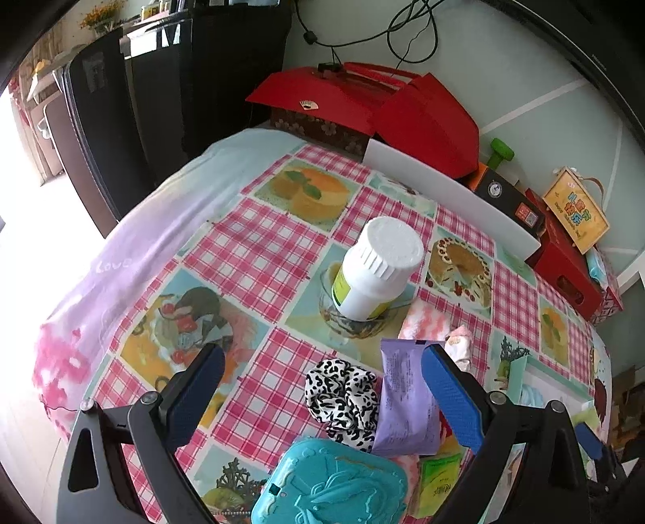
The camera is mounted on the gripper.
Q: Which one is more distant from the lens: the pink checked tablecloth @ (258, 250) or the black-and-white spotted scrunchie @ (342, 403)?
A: the pink checked tablecloth
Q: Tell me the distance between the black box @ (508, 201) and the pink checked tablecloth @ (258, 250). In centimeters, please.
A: 42.7 centimeters
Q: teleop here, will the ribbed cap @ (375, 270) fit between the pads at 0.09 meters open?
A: yes
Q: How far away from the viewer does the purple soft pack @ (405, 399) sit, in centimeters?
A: 16.9 centimeters
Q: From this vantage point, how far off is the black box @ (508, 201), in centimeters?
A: 33.9 centimeters
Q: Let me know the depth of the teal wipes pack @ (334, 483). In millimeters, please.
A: 97 millimeters
